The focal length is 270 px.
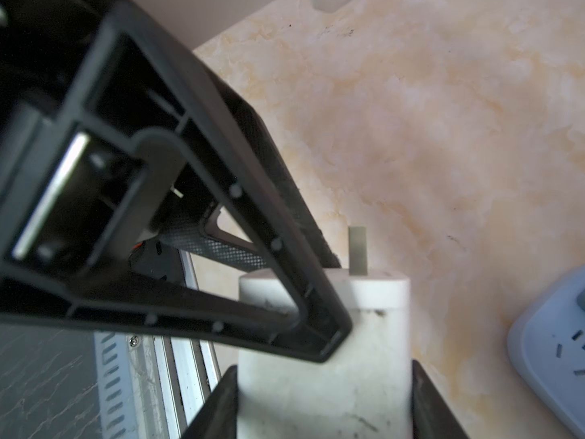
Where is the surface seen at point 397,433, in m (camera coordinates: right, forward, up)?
(0.027, 0.065, -0.051)

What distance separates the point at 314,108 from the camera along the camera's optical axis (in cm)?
31.6

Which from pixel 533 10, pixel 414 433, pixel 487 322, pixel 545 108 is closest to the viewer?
pixel 414 433

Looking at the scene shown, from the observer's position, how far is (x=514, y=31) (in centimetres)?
25.7

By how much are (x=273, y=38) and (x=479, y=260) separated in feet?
1.18

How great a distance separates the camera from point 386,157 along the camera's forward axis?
0.26 metres

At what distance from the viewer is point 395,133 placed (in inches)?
10.55

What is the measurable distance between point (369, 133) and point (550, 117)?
15.8 centimetres

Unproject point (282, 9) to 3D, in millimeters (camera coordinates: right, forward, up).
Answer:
(-12, 396, 277)

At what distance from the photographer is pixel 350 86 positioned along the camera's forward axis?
30.7cm

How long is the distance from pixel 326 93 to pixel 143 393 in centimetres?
34.6

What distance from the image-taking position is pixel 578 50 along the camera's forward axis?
227 mm

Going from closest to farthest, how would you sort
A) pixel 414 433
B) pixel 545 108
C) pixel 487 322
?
pixel 414 433
pixel 487 322
pixel 545 108

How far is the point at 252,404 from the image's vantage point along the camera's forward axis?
74 mm

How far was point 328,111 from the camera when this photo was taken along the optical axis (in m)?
0.31

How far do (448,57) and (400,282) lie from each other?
11.95 inches

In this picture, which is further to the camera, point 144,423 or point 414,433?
point 144,423

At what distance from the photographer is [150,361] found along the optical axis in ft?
0.92

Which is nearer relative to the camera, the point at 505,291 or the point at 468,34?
the point at 505,291

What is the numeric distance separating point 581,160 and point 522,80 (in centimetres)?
8.8

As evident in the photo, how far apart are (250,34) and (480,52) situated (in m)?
0.30

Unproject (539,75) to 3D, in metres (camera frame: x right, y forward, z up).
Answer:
(0.231, 0.233, 0.126)

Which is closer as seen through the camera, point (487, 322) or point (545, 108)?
point (487, 322)
